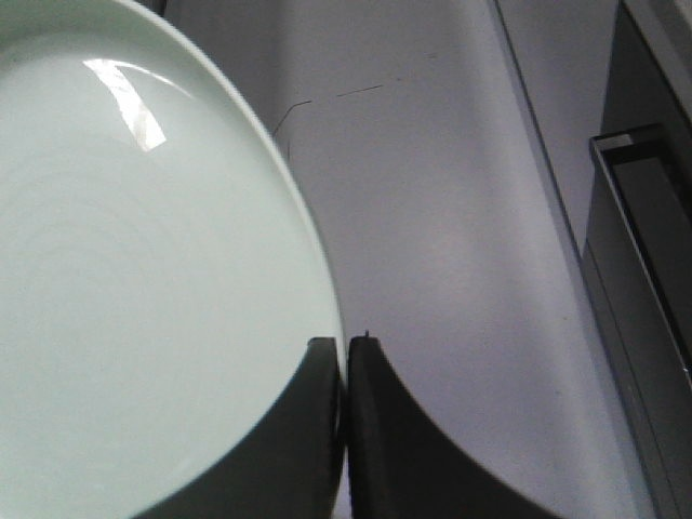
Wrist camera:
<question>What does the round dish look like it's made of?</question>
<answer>It looks like glazed ceramic, though it could be a glossy plastic.</answer>
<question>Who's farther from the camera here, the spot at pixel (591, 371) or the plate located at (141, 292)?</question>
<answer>spot at pixel (591, 371)</answer>
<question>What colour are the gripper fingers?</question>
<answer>They're black.</answer>
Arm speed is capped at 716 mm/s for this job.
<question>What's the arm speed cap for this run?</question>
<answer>716 mm/s</answer>
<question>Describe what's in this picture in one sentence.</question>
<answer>A pale round plate fills the left side next to black gripper fingers, with a plain greyish surface behind and a dark recessed edge on the right.</answer>
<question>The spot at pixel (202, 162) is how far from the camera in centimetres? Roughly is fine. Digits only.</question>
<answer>16</answer>
